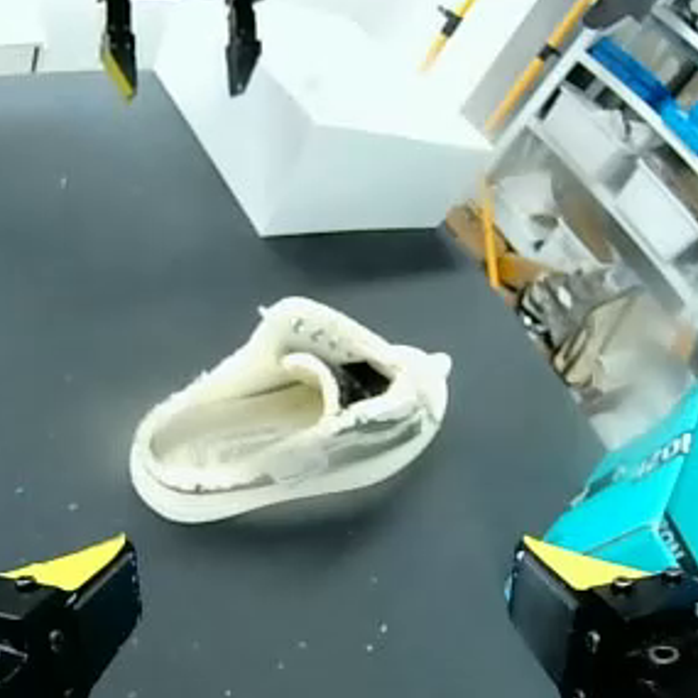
1. If you crop this photo from the top edge downward, is the shoe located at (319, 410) the last of the two to be cut away, compared with the white shoebox?
Yes.
2. Suppose a haze effect is added that grows stronger toward the bottom of the picture; which of the white shoebox or the shoe looks hazier?
The shoe.
